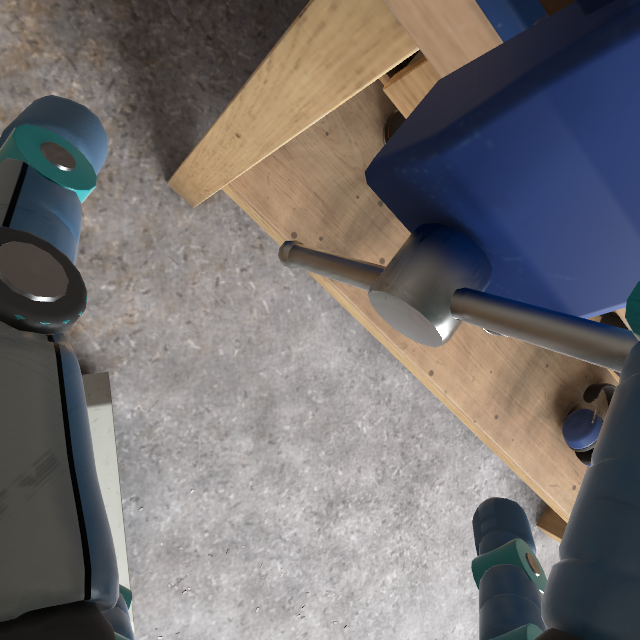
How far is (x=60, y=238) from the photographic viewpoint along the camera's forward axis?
2.76 inches

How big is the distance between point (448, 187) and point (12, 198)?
11.0cm

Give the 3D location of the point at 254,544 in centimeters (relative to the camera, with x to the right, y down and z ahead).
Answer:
(-14.5, 49.8, 114.0)

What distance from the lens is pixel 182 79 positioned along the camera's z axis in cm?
101.1

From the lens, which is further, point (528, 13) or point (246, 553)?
point (246, 553)

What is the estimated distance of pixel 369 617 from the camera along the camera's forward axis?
1279 millimetres

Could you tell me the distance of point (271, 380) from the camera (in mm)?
1130

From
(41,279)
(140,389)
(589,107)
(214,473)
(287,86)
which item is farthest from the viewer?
(214,473)

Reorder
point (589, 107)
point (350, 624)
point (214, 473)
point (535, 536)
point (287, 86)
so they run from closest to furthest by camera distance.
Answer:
point (589, 107), point (287, 86), point (214, 473), point (350, 624), point (535, 536)

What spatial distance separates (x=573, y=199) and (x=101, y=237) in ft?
3.20

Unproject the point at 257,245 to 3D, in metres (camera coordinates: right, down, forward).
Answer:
(-0.133, -0.159, 1.096)

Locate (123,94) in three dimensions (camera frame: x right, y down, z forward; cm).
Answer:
(-37.1, -42.6, 96.9)

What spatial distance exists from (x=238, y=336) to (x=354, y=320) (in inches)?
11.03

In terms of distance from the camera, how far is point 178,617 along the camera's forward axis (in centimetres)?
108.1

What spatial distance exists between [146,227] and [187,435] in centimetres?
42.9

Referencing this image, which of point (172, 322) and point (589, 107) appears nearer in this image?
point (589, 107)

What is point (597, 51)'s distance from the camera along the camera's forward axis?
0.10 meters

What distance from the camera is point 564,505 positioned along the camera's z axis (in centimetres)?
118.4

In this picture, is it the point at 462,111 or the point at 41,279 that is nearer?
the point at 41,279

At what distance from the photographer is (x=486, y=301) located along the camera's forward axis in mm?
142

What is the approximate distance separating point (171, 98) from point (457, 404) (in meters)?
0.83

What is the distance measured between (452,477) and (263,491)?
0.52 m

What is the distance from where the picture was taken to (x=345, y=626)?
125.1 centimetres
